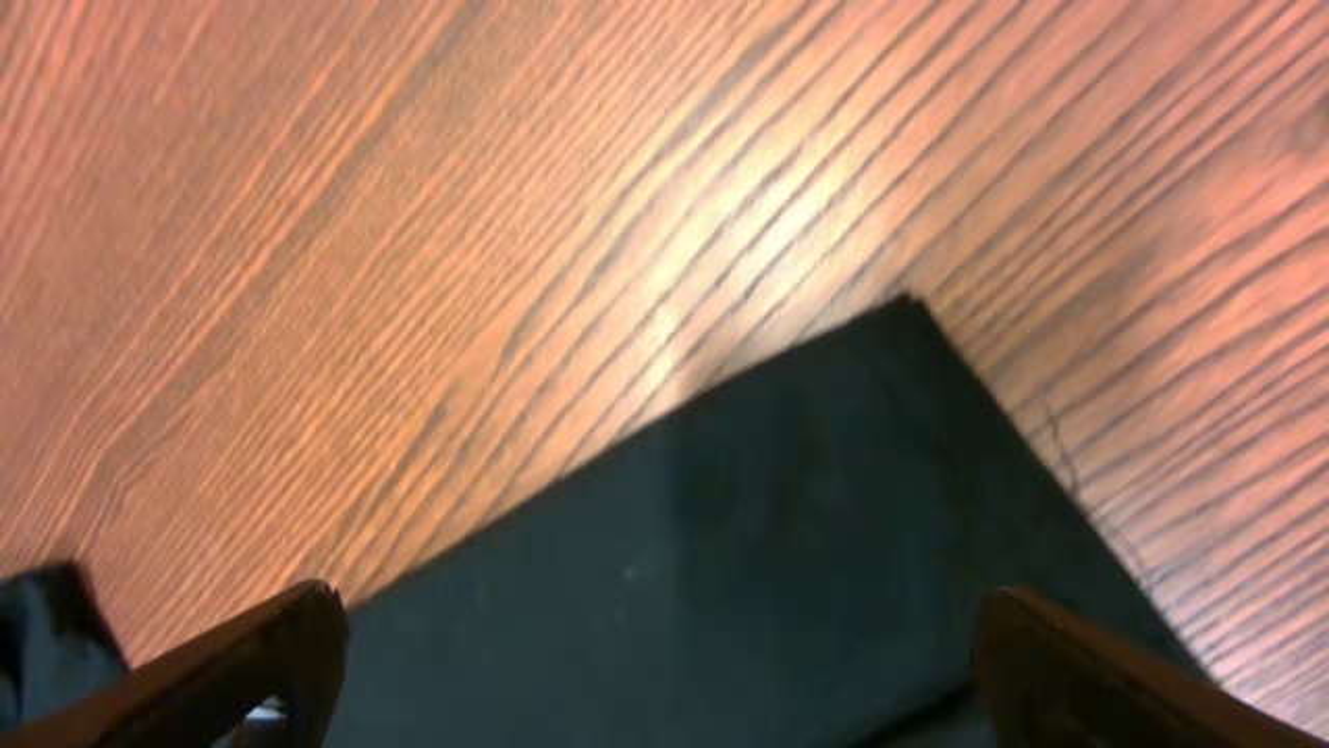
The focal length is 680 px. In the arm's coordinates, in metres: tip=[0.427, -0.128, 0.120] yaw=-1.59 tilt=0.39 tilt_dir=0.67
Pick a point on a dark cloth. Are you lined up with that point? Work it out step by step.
Dark cloth: at (717, 599)
Spot straight below the gripper: (760, 431)
Error right in the picture ≈ -0.013 m
Error up in the picture ≈ -0.058 m
Picture right, in the arm's axes = (cos(yaw), sin(yaw)) = (cos(-1.59), sin(-1.59)) = (-0.019, -1.000)
Picture up, in the arm's axes = (-sin(yaw), cos(yaw)) = (1.000, -0.019)
Move = error right × picture right + error up × picture up = -0.013 × (-0.019, -1.000) + (-0.058) × (1.000, -0.019) = (-0.058, 0.014) m
Goal = tip + move = (0.427, -0.128) + (-0.058, 0.014) = (0.369, -0.114) m
Distance to move = √((-0.058)² + 0.014²) = 0.060 m
Lined up (within 0.02 m)? 0.060 ≥ 0.02, so no
